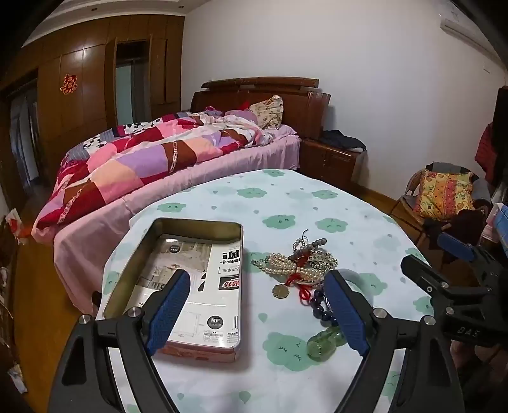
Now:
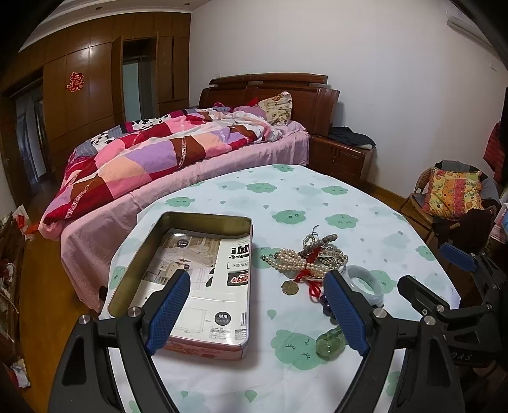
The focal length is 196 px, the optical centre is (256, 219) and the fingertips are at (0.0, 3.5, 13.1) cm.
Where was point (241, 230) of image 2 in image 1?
[232, 236]
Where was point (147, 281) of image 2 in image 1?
[140, 286]
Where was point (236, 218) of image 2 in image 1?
[226, 224]
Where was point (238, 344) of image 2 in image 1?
[231, 346]
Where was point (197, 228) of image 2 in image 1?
[188, 234]
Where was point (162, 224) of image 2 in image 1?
[154, 230]
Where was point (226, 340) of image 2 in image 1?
[219, 343]
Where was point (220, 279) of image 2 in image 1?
[212, 283]
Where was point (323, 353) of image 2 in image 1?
[314, 355]
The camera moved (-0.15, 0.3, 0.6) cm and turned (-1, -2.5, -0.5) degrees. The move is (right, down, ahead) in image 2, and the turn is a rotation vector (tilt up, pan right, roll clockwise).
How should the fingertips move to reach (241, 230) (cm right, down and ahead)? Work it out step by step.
Same point in image 1: (232, 236)
Lens distortion: small
Corrected for the turn = (232, 236) rotated by (1, 2.5, 0.5) degrees = (241, 232)
Shift in y = 232 - 230 = 2 px, too small to triangulate
Depth ≈ 31.4 cm
Right of the camera ≈ -2.3 cm
Down from the camera ≈ 1.9 cm
Offset = (right, down, depth) - fingertips = (-2.3, 1.9, 31.4) - (0.0, 3.5, 13.1) = (-2.3, -1.6, 18.3) cm
Between the fingers? no
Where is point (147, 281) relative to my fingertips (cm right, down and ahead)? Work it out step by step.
Same point in image 1: (140, 286)
Lens distortion: too large to triangulate
Depth ≈ 22.9 cm
Right of the camera ≈ -15.0 cm
Down from the camera ≈ 8.5 cm
Offset = (right, down, depth) - fingertips = (-15.0, 8.5, 22.9) - (0.0, 3.5, 13.1) = (-15.0, 5.0, 9.8) cm
Between the fingers? no
